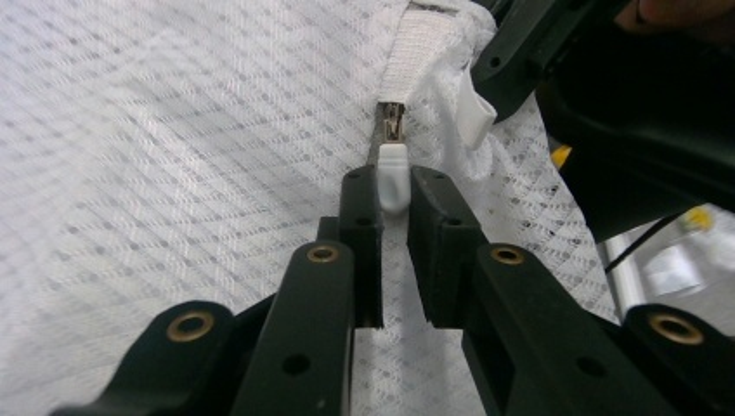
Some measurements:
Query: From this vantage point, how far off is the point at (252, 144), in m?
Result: 0.134 m.
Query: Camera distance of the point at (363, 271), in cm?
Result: 8.3 cm.
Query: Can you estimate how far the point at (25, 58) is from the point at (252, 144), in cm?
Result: 9.2 cm.
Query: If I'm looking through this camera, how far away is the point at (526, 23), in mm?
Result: 113 mm.
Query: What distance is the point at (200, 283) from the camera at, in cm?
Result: 12.0 cm.
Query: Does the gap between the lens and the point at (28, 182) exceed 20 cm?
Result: No.
